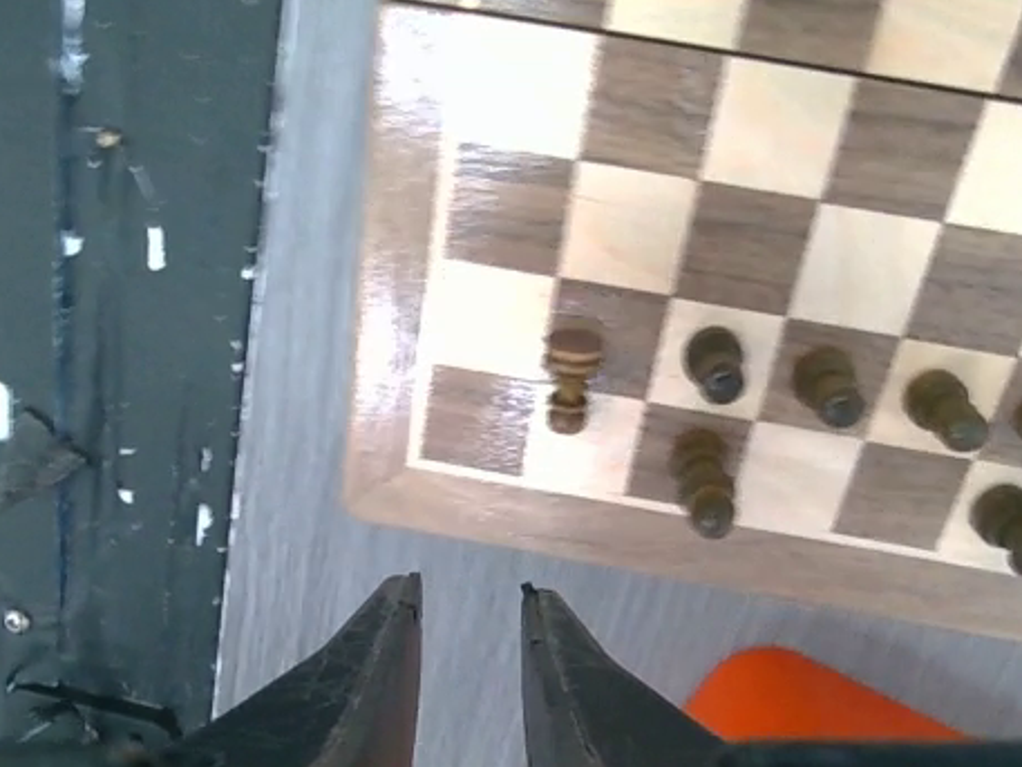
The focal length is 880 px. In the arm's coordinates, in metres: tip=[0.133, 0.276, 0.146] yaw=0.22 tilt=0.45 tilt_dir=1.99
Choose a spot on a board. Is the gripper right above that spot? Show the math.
Board: pixel (651, 193)
Where the gripper would land: (511, 398)
Error right in the picture ≈ 0.034 m
Error up in the picture ≈ 0.056 m
Picture right, in the arm's axes = (cos(yaw), sin(yaw)) = (cos(0.22), sin(0.22)) = (0.976, 0.218)
Picture up, in the arm's axes = (-sin(yaw), cos(yaw)) = (-0.218, 0.976)
Move = error right * picture right + error up * picture up = 0.034 * (0.976, 0.218) + 0.056 * (-0.218, 0.976) = (0.021, 0.062) m
New position = tip + move = (0.133, 0.276) + (0.021, 0.062) = (0.154, 0.338) m
Length of the move = sqrt(0.021^2 + 0.062^2) = 0.065 m
Lined up (within 0.02 m)? 0.065 >= 0.02, so no
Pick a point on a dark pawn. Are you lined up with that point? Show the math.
Dark pawn: pixel (826, 383)
Where the gripper would land: (511, 398)
Error right in the picture ≈ 0.080 m
Error up in the picture ≈ 0.013 m
Picture right, in the arm's axes = (cos(yaw), sin(yaw)) = (cos(0.22), sin(0.22)) = (0.976, 0.218)
Picture up, in the arm's axes = (-sin(yaw), cos(yaw)) = (-0.218, 0.976)
Move = error right * picture right + error up * picture up = 0.080 * (0.976, 0.218) + 0.013 * (-0.218, 0.976) = (0.075, 0.030) m
New position = tip + move = (0.133, 0.276) + (0.075, 0.030) = (0.208, 0.306) m
Length of the move = sqrt(0.075^2 + 0.030^2) = 0.081 m
Lined up (within 0.02 m)? 0.081 >= 0.02, so no
